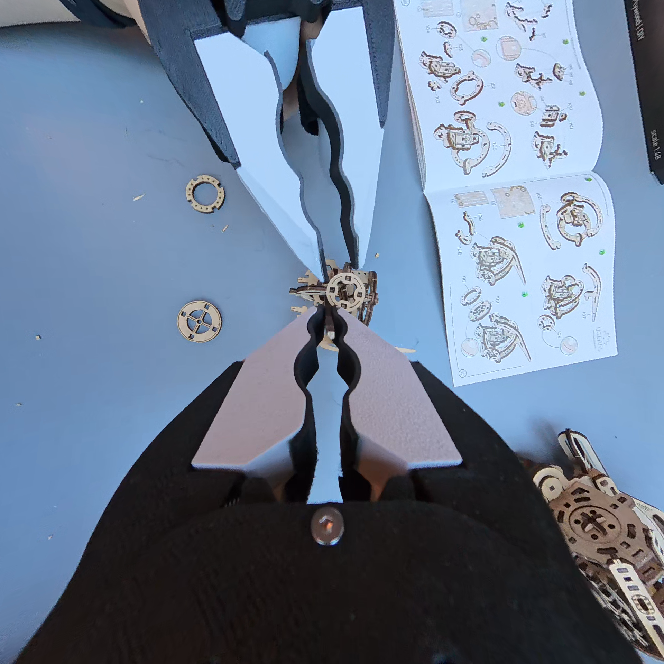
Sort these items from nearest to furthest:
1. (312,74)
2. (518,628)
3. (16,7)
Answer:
(518,628) → (312,74) → (16,7)

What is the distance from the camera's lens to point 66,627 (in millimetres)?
42

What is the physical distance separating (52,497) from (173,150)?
0.840 ft

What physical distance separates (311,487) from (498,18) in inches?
15.08

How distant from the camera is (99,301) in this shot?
194mm

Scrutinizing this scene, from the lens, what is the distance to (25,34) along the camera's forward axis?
187 millimetres

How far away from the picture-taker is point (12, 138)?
0.615ft

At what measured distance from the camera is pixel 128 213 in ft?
0.64

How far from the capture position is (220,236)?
200 mm

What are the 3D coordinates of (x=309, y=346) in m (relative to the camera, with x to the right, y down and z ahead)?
(-0.008, 0.005, 0.103)

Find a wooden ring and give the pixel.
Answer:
(204, 194)

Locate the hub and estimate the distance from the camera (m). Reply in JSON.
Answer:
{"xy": [344, 289], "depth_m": 0.158}

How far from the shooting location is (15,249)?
189mm

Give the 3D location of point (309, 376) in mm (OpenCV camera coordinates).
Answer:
(-9, 17, 108)

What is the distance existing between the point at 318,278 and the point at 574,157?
232 millimetres

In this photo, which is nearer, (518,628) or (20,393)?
(518,628)

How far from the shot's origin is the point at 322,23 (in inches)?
4.66

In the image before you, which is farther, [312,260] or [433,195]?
[433,195]

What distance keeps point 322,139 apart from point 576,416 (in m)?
0.28
